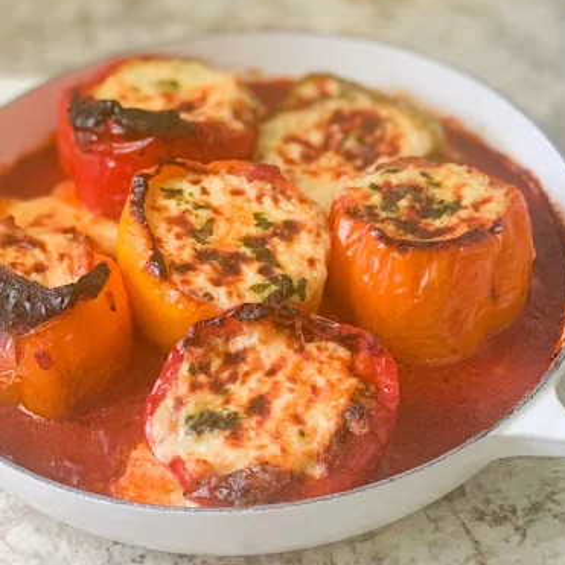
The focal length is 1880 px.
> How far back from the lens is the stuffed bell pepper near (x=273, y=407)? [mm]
About 600mm from the camera.
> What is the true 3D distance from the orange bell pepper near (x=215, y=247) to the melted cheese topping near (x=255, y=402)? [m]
Roughly 0.066m.
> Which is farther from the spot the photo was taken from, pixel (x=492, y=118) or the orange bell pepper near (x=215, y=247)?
Pixel (x=492, y=118).
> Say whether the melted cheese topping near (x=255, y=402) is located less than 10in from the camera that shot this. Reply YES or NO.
NO
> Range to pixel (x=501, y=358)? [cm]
64.8cm.
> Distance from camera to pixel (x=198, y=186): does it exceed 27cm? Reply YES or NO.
YES
